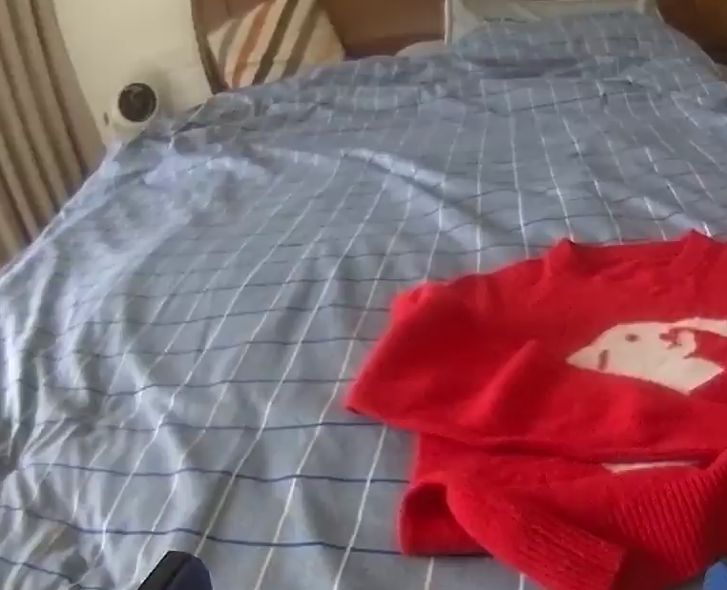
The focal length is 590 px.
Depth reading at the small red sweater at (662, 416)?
32.3 cm.
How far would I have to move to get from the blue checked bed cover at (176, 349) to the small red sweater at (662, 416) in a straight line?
43.1 cm.
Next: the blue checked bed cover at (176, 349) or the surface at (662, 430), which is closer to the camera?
The surface at (662, 430).
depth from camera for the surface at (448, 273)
56.6 cm.
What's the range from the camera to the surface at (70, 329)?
64.0 cm.
